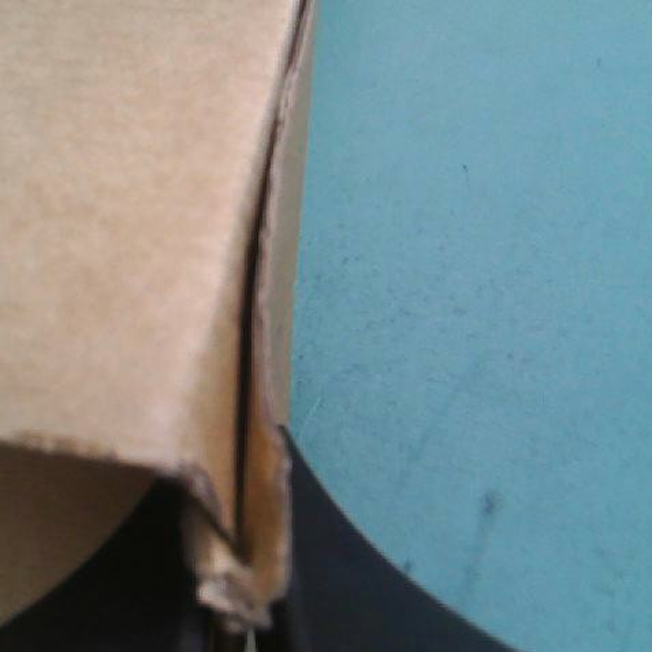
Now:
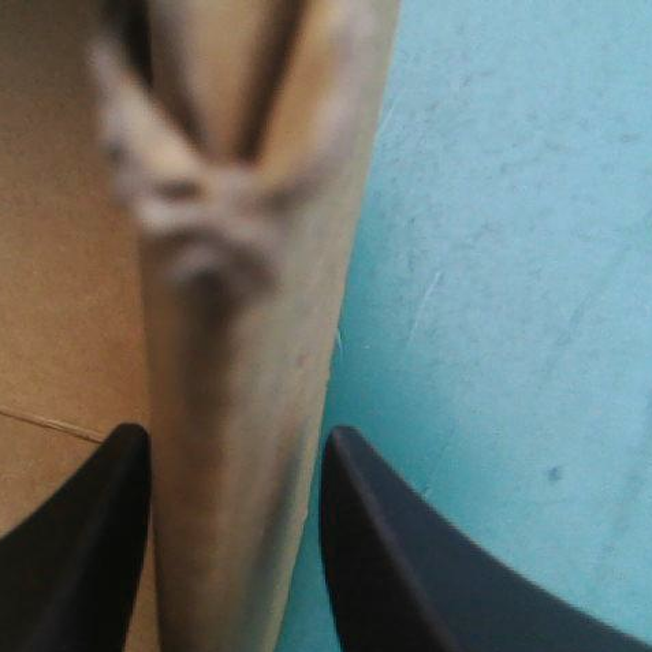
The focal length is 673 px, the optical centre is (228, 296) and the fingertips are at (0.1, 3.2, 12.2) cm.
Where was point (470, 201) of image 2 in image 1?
[345, 346]
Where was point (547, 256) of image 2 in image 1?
[400, 391]
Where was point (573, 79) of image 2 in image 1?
[419, 267]
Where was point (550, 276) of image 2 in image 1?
[403, 407]
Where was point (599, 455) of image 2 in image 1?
[442, 552]
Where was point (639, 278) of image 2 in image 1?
[468, 412]
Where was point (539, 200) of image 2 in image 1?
[395, 349]
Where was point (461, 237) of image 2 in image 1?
[337, 372]
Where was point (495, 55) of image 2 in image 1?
[364, 246]
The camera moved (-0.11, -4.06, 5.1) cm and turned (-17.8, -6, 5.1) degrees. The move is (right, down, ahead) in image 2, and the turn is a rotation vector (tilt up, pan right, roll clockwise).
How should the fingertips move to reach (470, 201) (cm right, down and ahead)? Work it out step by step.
Match in image 1: (345, 346)
Lens distortion: small
Without the rotation = (345, 346) rotated by (17.8, 6, -5.1) degrees = (419, 118)
Shift in y = 118 − 201 = -83 px
Pixels from centre = 118 − 296 = -178 px
Depth = (focal length × move down − pixels from centre × move ahead) ÷ shift = (673 × (-4.06) − (-178) × 5.1) ÷ (-83) = (-2732.38 − (-907.8)) ÷ (-83) = -1824.58 ÷ (-83) = 22.0 cm
Right of the camera = (x − centre x) × depth ÷ focal length = (470 − 228) × 22.0 ÷ 673 = 7.9 cm
Down from the camera = (y − centre y) × depth ÷ focal length = (201 − 296) × 22.0 ÷ 673 = -3.1 cm
From the fingertips = (right, down, depth) − fingertips = (7.9, -3.1, 22.0) − (0.1, 3.2, 12.2) = (7.8, -6.3, 9.8) cm
Between the fingers? no
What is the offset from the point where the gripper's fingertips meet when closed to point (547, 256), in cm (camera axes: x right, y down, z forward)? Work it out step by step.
Match in image 1: (400, 391)
Lens distortion: small
Without the rotation = (400, 391) rotated by (17.8, 6, -5.1) degrees = (478, 160)
Shift in y = 160 − 256 = -96 px
Pixels from centre = 160 − 296 = -136 px
Depth = (focal length × move down − pixels from centre × move ahead) ÷ shift = (673 × (-4.06) − (-136) × 5.1) ÷ (-96) = (-2732.38 − (-693.6)) ÷ (-96) = -2038.78 ÷ (-96) = 21.2 cm
Right of the camera = (x − centre x) × depth ÷ focal length = (547 − 228) × 21.2 ÷ 673 = 10.0 cm
Down from the camera = (y − centre y) × depth ÷ focal length = (256 − 296) × 21.2 ÷ 673 = -1.3 cm
From the fingertips = (right, down, depth) − fingertips = (10.0, -1.3, 21.2) − (0.1, 3.2, 12.2) = (9.9, -4.5, 9.0) cm
Between the fingers? no
